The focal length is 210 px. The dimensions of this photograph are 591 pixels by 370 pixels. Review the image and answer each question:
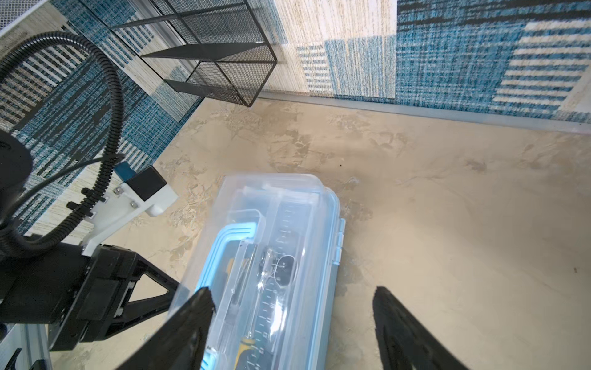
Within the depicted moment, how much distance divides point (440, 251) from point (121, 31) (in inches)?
33.23

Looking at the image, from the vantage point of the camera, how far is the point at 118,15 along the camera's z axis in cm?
54.6

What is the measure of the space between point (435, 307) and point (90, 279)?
33.2cm

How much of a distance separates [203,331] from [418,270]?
0.259 metres

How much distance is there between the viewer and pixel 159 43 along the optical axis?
0.631m

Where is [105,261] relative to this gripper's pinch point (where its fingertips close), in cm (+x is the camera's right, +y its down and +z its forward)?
(-15.2, 1.0, 7.6)

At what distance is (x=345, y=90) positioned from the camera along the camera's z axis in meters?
0.450

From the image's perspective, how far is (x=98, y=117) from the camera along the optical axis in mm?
569

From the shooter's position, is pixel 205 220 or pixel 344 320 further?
pixel 205 220

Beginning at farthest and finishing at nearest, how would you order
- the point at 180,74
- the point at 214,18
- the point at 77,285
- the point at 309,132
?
1. the point at 180,74
2. the point at 214,18
3. the point at 309,132
4. the point at 77,285

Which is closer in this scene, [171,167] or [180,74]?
[171,167]

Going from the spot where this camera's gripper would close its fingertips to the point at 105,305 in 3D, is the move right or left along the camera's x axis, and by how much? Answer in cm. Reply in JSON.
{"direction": "left", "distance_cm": 15.1}

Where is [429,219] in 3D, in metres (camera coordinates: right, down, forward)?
(0.182, 0.046, 0.275)

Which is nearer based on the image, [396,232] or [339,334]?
[339,334]

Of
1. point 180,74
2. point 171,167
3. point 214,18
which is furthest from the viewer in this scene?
point 180,74

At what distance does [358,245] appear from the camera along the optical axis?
0.964ft

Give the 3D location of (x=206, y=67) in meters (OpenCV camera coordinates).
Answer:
(-0.247, -0.308, 0.599)

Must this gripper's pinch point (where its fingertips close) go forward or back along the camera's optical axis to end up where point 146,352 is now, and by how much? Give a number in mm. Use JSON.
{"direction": "back", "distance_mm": 34}

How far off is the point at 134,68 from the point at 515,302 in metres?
0.892

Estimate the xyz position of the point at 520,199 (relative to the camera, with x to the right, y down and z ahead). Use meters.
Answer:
(0.272, 0.020, 0.248)

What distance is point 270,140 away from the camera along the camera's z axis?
1.562 ft

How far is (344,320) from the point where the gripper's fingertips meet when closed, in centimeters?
20.9

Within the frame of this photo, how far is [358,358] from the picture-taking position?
23.8cm

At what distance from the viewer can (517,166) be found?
26.5cm

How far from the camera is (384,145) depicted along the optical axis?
353 mm

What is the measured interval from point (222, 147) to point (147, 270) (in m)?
0.372

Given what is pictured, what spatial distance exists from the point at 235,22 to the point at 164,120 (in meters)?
0.406
